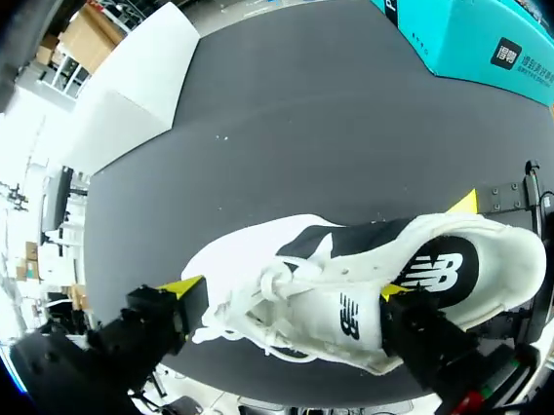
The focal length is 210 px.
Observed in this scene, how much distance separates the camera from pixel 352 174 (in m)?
0.191

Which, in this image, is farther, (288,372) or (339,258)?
(288,372)

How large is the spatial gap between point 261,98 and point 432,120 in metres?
0.216

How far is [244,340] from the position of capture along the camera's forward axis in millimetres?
195

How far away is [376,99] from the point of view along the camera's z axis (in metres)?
0.195

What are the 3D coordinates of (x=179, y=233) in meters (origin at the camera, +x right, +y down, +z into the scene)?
(-0.127, 0.034, 0.247)

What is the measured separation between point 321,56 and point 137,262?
0.423 metres

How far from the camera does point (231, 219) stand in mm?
225

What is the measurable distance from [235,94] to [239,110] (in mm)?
37

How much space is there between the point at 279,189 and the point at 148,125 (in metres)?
0.248

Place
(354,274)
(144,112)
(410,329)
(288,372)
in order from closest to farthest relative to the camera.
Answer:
(410,329)
(354,274)
(288,372)
(144,112)

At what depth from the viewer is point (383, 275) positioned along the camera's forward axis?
79mm

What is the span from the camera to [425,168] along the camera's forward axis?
0.167 m

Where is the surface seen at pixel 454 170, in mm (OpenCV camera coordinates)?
(187, -39, 155)

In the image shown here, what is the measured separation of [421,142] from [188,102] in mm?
346

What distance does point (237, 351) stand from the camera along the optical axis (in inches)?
7.70

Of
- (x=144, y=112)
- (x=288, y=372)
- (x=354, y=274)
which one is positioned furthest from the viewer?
(x=144, y=112)

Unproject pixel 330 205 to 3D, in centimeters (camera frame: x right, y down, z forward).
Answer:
(5.1, -0.2, 19.4)

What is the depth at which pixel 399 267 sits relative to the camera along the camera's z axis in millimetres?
80

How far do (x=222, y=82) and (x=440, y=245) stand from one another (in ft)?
1.151

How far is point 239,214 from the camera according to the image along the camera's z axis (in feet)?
0.731

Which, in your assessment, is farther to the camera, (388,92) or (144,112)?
(144,112)

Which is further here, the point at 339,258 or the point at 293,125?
the point at 293,125
